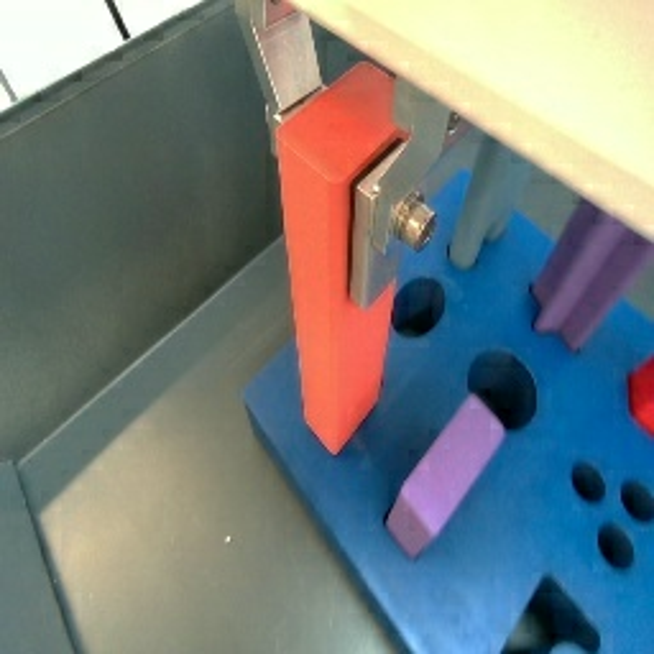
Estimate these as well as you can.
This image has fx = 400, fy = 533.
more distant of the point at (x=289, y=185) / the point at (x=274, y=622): the point at (x=274, y=622)
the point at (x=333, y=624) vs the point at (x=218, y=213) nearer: the point at (x=333, y=624)
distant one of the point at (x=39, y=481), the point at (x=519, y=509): the point at (x=39, y=481)
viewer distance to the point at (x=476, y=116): 7.5cm
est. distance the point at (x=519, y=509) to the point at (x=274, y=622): 15.2cm
